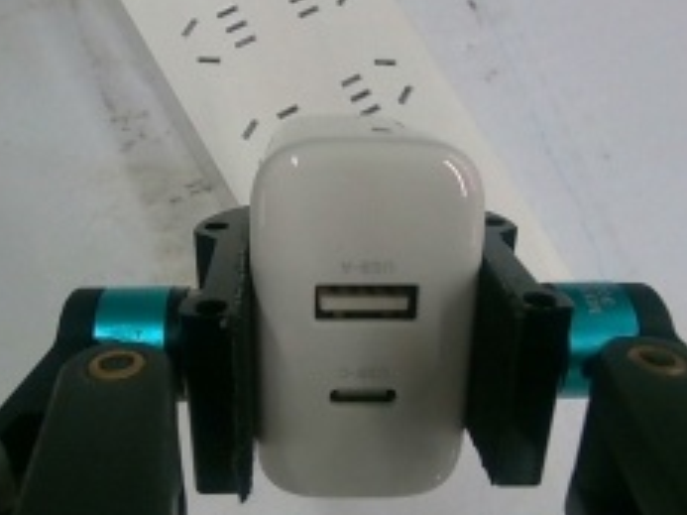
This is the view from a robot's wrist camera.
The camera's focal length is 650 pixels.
[request] 6 centimetres of clearance, enough for the white USB charger?
[reply] yes
[request] distance from camera to the white power strip? Tell me briefly.
[reply] The z-distance from the camera to the white power strip is 22 centimetres.
[request] What's the range from the camera to the white USB charger? Tell me briefly.
[reply] Along the camera's viewing axis, the white USB charger is 9 centimetres out.
[request] How long is the white USB charger physically? Tell me briefly.
[reply] The estimated length of the white USB charger is 5 centimetres.
